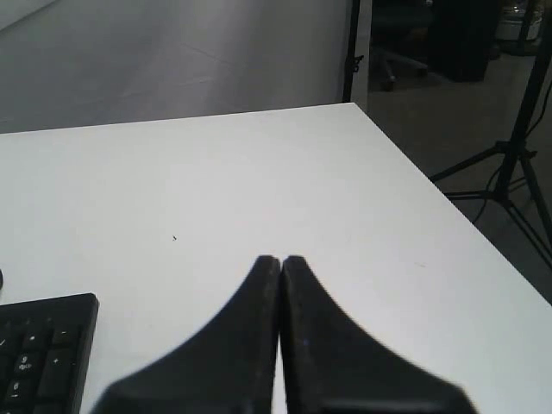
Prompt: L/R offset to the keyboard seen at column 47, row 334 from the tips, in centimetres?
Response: 16.1 centimetres to the left

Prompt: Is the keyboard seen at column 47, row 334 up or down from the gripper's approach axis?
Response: down

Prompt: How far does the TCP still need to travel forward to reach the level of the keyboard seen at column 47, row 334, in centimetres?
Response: 14.9 centimetres

